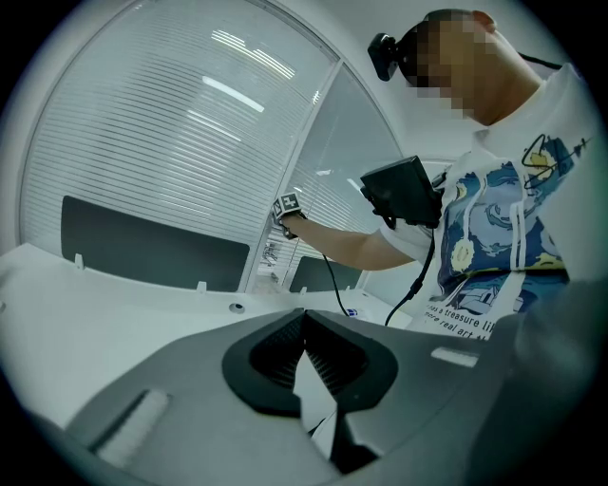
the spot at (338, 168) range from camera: 82.8 centimeters.
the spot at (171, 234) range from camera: 40.1 centimeters.
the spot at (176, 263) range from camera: 42.9 centimeters.
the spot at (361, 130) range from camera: 85.5 centimeters.
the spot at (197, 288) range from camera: 49.5 centimeters.
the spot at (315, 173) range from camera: 74.3 centimeters.
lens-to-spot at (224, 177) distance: 49.6 centimeters.
